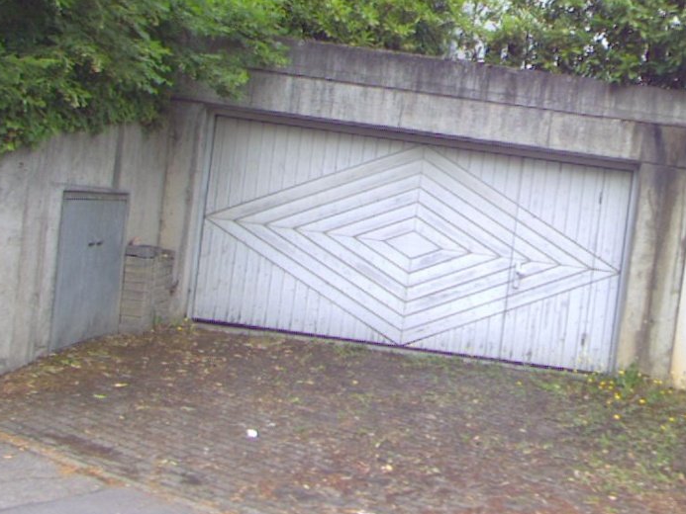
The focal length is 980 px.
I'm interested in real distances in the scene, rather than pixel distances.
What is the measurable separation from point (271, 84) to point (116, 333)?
278 cm

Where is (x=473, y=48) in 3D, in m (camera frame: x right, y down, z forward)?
(1.39, -2.11, 10.23)

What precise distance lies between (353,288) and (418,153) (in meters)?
1.49

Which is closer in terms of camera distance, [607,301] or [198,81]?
[198,81]

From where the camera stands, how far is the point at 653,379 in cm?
950

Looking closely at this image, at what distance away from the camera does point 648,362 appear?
955cm

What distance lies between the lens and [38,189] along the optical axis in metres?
7.40

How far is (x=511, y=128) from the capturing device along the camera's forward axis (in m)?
9.65

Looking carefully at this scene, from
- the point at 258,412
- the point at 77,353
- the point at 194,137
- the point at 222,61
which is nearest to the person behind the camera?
the point at 258,412

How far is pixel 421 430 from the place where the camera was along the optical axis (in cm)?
702

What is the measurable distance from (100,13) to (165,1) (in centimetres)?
71

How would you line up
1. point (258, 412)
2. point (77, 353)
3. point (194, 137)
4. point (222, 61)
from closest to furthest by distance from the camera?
point (258, 412), point (77, 353), point (222, 61), point (194, 137)

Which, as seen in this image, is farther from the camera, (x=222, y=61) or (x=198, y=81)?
(x=222, y=61)

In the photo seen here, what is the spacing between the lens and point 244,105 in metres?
10.0

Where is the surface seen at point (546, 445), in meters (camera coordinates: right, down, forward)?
(1.50, 1.33, 7.01)

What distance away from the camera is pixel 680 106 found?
942 centimetres

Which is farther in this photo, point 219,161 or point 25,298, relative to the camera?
point 219,161

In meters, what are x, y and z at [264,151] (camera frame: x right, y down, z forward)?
(-0.78, -1.05, 10.33)

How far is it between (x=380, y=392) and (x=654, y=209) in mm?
3445

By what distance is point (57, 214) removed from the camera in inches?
305

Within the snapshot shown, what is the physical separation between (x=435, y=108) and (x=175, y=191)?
274 centimetres

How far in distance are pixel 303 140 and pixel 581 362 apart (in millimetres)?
3634

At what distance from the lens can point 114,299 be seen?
9105 mm
